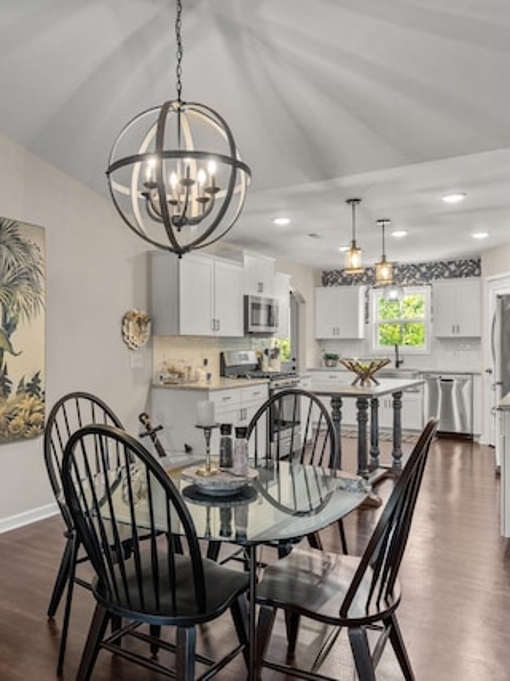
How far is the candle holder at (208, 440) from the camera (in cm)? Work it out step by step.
Endpoints: (207, 425), (207, 475)
True size ~ 21.4 cm
Apparent size = 475 - 425 = 50 px
Focal length ~ 560 px
Distance = focal length * true size / apparent size = 560 * 21.4 / 50 = 239.7 cm
